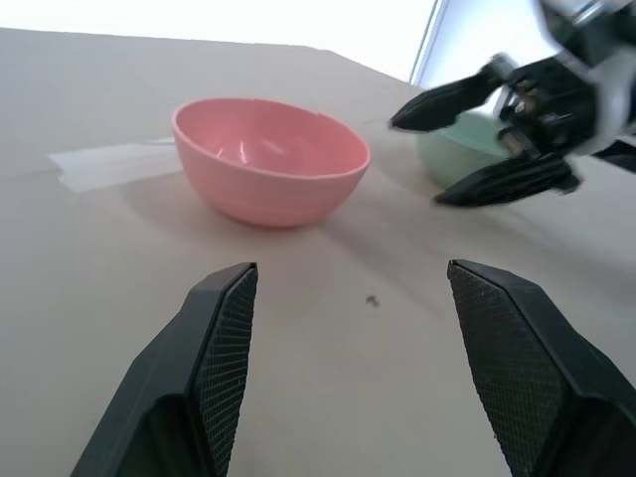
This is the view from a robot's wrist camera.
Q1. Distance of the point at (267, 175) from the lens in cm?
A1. Looks like 22.9cm.

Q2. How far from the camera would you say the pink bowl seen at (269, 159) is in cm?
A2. 33.8cm, roughly.

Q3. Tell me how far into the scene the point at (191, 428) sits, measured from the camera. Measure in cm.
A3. It's about 6.1cm away.

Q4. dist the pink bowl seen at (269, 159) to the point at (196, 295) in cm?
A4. About 27.3cm apart.

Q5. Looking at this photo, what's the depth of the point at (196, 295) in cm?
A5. 7.8cm or so.

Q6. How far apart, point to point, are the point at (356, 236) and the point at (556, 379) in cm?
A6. They're about 25.2cm apart.

